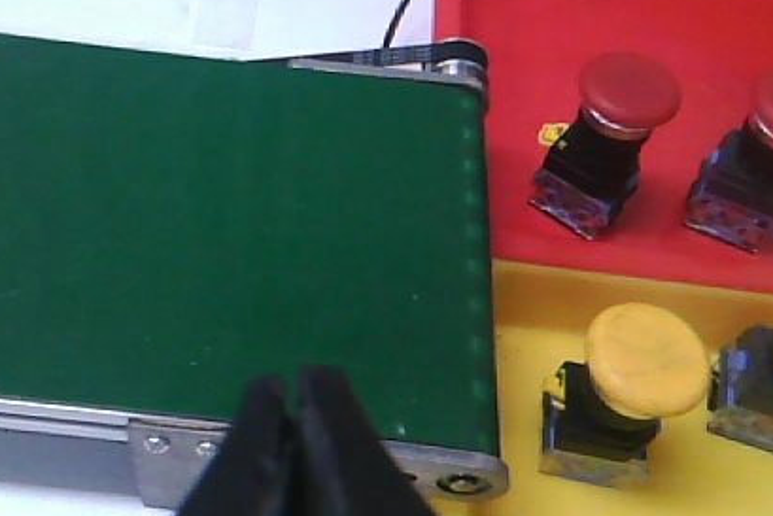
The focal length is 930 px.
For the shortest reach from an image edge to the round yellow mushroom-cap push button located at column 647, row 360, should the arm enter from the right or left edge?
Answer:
right
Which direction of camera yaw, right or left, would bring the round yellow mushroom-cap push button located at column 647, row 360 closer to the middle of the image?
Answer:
right
